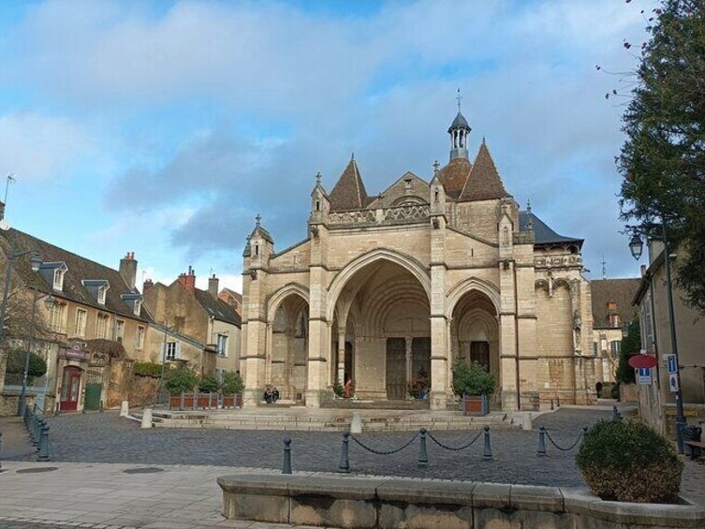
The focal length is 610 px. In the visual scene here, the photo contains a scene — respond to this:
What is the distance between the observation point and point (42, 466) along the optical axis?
36.1ft

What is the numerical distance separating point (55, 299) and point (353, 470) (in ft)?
81.3

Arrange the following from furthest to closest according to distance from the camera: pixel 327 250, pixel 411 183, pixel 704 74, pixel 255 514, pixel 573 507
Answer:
pixel 411 183 > pixel 327 250 > pixel 704 74 > pixel 255 514 > pixel 573 507

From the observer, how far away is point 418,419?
64.4ft

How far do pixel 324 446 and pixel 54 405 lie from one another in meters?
20.4

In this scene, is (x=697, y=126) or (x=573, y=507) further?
(x=697, y=126)

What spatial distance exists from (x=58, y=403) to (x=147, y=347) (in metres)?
10.9

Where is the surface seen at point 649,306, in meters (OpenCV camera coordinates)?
(9.91, 1.41, 20.17)

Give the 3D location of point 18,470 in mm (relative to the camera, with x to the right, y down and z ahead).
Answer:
(-5792, 3569, 10549)

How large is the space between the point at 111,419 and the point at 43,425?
12.3 metres

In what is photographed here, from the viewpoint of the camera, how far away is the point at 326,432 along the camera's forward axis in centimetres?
1812

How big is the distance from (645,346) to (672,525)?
1869 centimetres

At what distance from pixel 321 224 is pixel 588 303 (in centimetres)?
1811

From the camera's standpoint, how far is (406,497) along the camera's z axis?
5.93 metres

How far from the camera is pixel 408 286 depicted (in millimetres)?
34416

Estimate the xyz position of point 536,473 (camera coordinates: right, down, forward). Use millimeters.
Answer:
(3001, 3413, 9893)

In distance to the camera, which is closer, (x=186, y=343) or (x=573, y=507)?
(x=573, y=507)

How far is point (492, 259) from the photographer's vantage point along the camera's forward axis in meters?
28.1

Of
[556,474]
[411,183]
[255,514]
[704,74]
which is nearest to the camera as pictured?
[255,514]

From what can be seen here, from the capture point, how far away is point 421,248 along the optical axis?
29.4m

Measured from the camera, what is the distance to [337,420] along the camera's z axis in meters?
19.5

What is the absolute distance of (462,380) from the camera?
22.8 metres

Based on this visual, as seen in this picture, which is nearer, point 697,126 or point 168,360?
point 697,126
